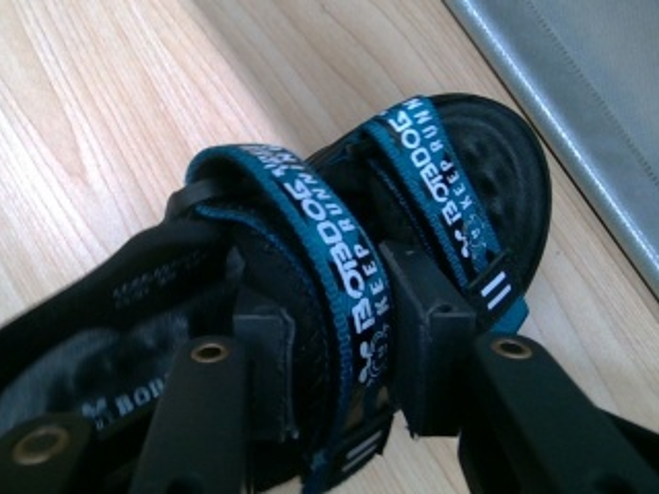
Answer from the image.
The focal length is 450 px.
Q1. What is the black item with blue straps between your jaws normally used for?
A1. It is worn on the foot for walking.

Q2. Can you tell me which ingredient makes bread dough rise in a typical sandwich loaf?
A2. Yeast

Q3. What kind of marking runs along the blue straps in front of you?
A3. White printed lettering

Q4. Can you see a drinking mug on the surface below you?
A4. No, there isn't one

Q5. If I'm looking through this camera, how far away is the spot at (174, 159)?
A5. about 16.1 centimetres

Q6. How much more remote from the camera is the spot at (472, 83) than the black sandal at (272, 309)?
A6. about 10.5 centimetres

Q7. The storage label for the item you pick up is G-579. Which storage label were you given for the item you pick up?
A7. G-579

